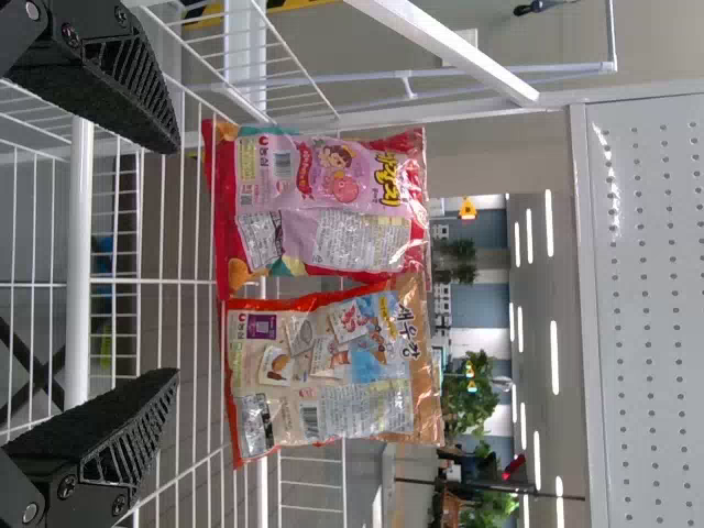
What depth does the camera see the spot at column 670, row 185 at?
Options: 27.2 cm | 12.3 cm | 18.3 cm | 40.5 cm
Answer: 40.5 cm
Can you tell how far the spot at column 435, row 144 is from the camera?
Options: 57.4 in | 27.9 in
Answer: 57.4 in
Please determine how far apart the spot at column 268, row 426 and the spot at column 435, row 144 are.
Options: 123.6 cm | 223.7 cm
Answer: 123.6 cm
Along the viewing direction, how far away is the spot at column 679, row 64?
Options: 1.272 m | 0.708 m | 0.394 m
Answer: 1.272 m
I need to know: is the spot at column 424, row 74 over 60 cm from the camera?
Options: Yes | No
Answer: Yes
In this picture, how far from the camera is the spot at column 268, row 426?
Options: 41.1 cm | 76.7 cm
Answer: 41.1 cm
